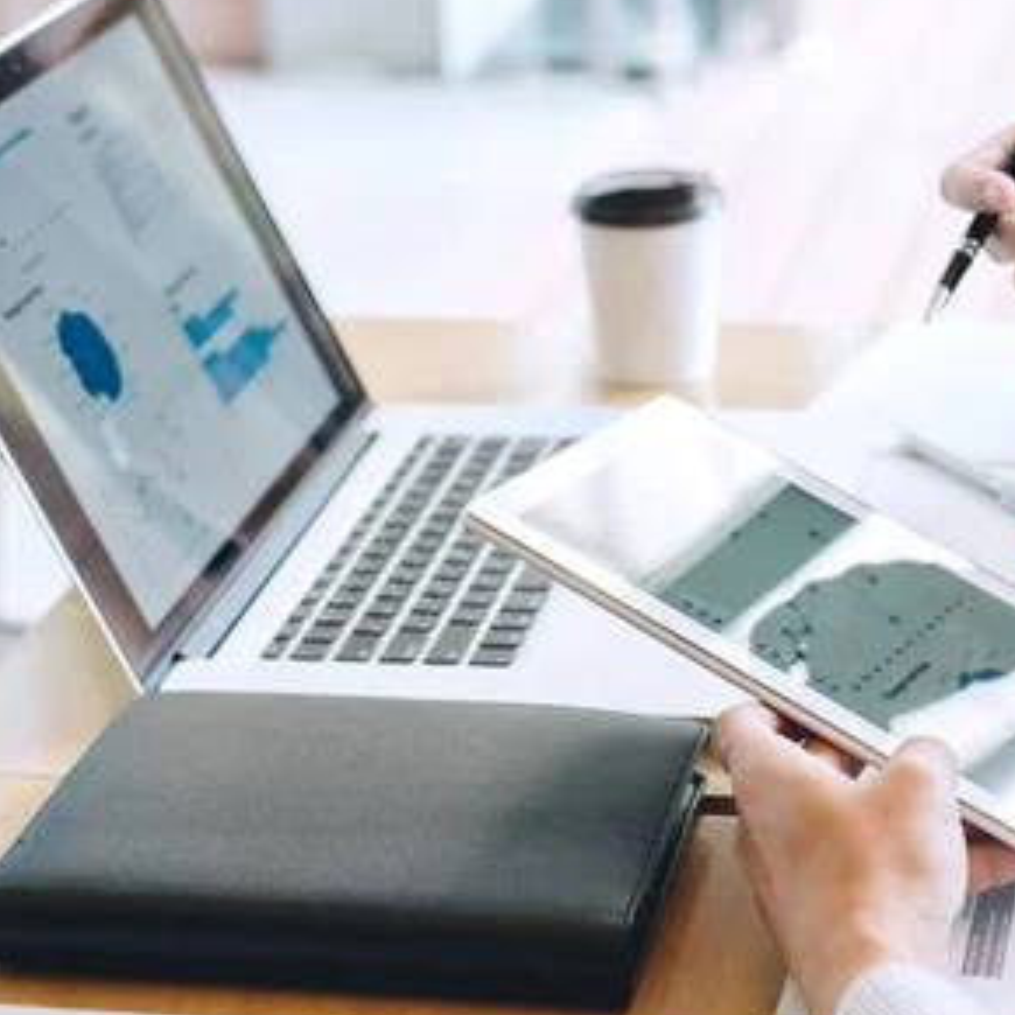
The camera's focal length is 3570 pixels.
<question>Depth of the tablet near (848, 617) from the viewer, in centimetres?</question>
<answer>125.7 centimetres.</answer>
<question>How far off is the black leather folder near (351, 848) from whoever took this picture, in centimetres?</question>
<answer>116.8 centimetres.</answer>
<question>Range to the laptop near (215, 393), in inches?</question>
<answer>55.4 inches.</answer>
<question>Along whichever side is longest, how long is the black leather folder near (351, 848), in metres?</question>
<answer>0.225 metres.</answer>
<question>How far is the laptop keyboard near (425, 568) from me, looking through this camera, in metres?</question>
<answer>1.403 metres.</answer>
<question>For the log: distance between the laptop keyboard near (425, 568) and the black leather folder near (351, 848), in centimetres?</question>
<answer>25.4 centimetres.</answer>
